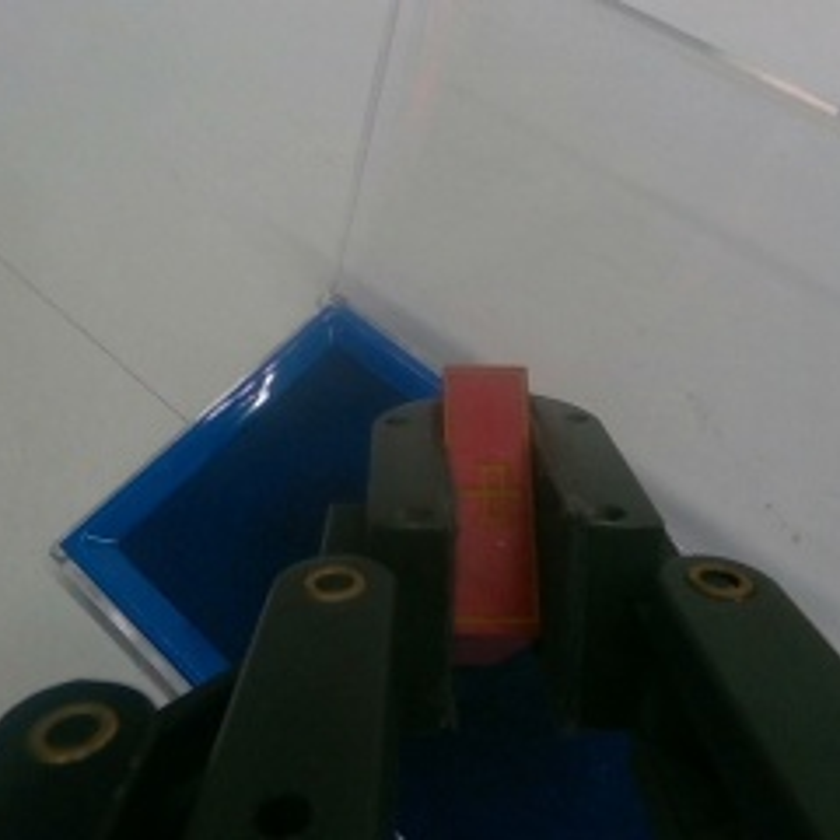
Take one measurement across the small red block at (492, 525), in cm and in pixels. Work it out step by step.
True size ~ 3.9 cm
Edges: (485, 368), (498, 658)
Size in pixels = sqrt((498 - 485)**2 + (658 - 368)**2) = 290 px
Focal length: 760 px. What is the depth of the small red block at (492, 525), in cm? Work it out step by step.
Depth = focal length * true size / size in pixels = 760 * 3.9 / 290 = 10.2 cm
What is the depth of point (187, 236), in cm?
21.6
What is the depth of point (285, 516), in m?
0.159
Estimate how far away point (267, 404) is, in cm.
17.1
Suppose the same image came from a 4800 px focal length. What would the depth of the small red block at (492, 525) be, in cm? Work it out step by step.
Depth = focal length * true size / size in pixels = 4800 * 3.9 / 290 = 64.6 cm
